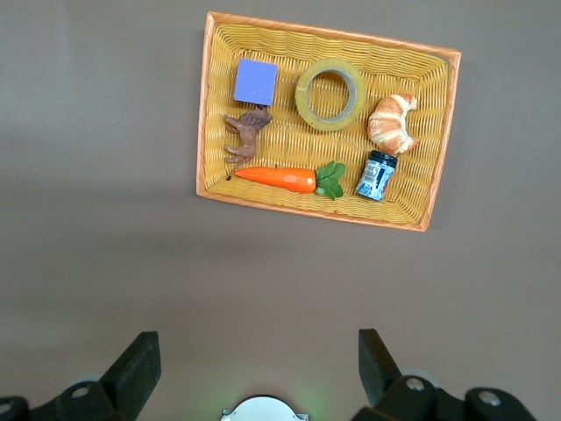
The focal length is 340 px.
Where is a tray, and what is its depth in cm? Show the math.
Pixel: (211, 105)
Endpoints: (200, 104), (446, 142)
Size in pixels = sqrt((446 - 200)^2 + (142 - 104)^2) = 249 px
Actual size ≈ 39.3 cm
Depth = focal length * actual size / size in pixels = 340 * 39.3 / 249 = 53.7 cm
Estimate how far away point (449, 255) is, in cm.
63.3
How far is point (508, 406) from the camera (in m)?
0.09
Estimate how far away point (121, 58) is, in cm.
57.7
